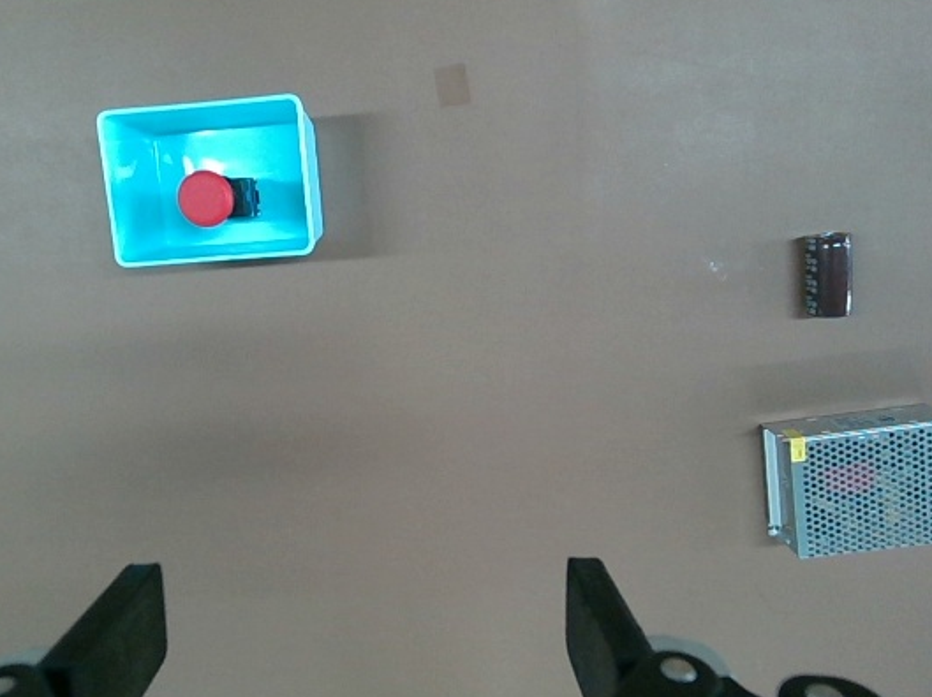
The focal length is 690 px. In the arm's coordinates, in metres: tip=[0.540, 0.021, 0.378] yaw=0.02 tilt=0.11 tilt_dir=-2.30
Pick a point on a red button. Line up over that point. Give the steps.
Red button: at (205, 196)
Going straight down, the gripper lands at: (436, 314)
Error right in the picture ~ -0.151 m
Error up in the picture ~ 0.096 m
Picture right, in the arm's axes = (cos(yaw), sin(yaw)) = (cos(0.02), sin(0.02)) = (1.000, 0.020)
Picture up, in the arm's axes = (-sin(yaw), cos(yaw)) = (-0.020, 1.000)
Move = error right * picture right + error up * picture up = -0.151 * (1.000, 0.020) + 0.096 * (-0.020, 1.000) = (-0.153, 0.093) m
New position = tip + move = (0.540, 0.021) + (-0.153, 0.093) = (0.387, 0.114) m
Distance to move = sqrt((-0.153)**2 + 0.093**2) = 0.179 m
Lined up before moving (within 0.02 m)? 0.179 >= 0.02, so no
